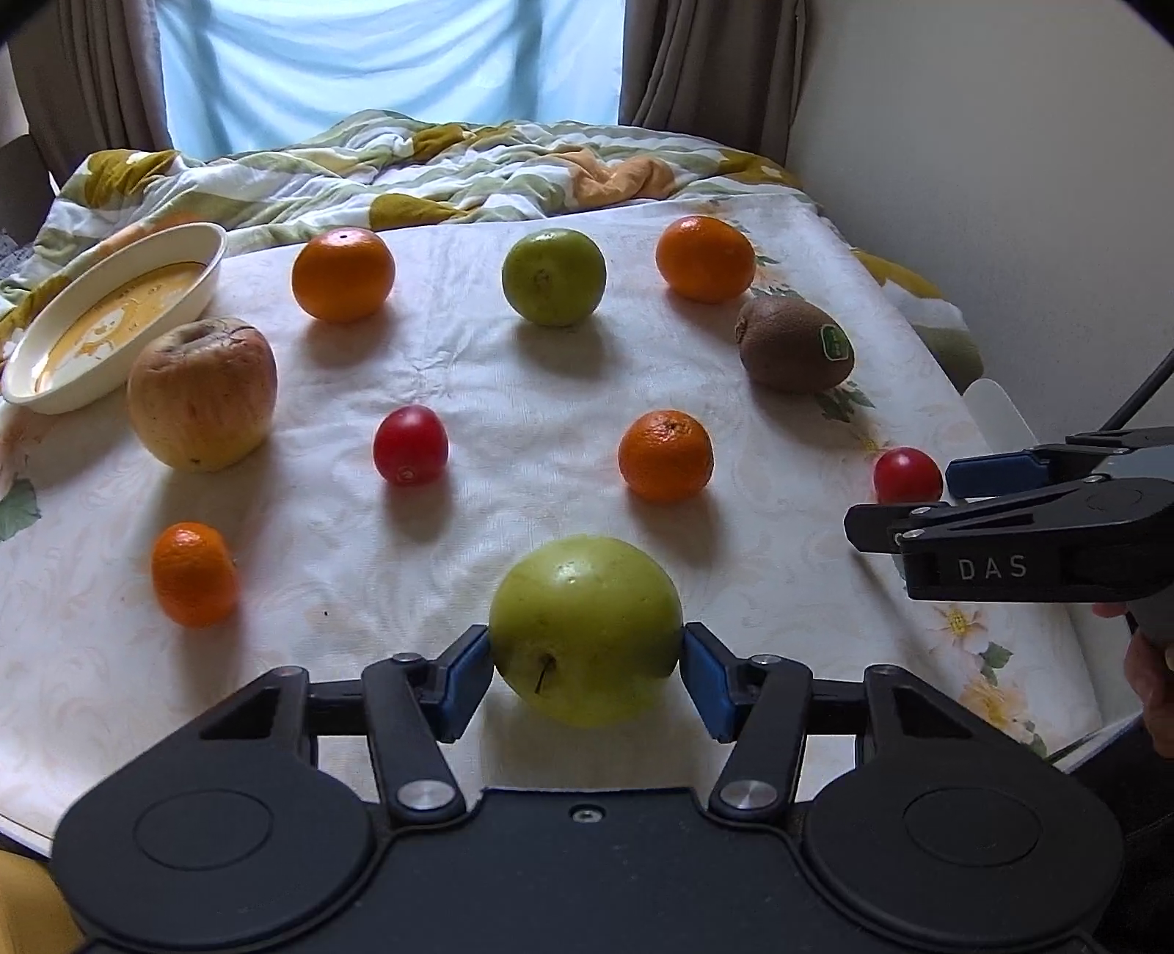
position of the kiwi wrt camera, x right, y down, z forward, units cm?
9.3, -7.6, 22.7
